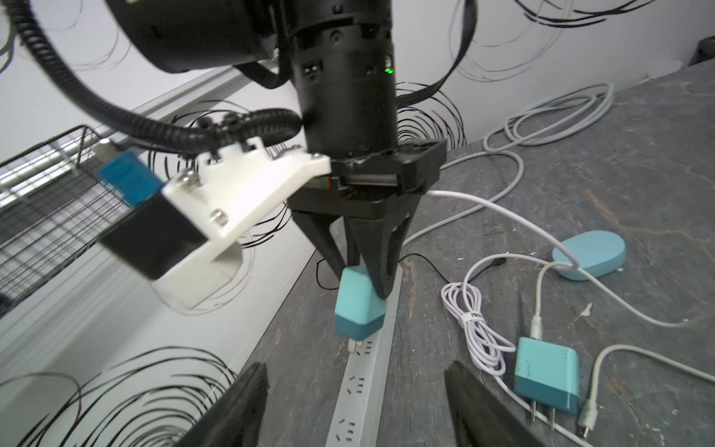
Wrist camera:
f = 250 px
Along the gripper's own axes, the white power strip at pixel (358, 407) is offset from the fingertips by 4 mm to the right, 199 mm down and 97 mm forward.
The side offset from the fingertips to the teal charger plug at pixel (547, 364) works out to 159 mm to the right.
Along where the gripper points, the separation between its tips and the teal charger plug at pixel (547, 364) is 73 mm.
